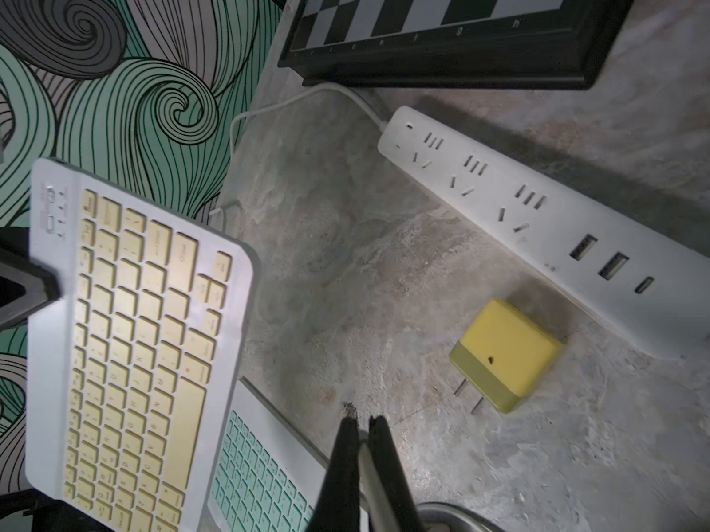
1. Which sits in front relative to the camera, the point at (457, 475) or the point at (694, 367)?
point at (694, 367)
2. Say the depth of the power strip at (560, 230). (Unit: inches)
5.9
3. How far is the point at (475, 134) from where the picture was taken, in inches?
8.7
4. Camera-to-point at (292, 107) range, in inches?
17.1
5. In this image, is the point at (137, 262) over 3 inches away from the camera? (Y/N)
Y
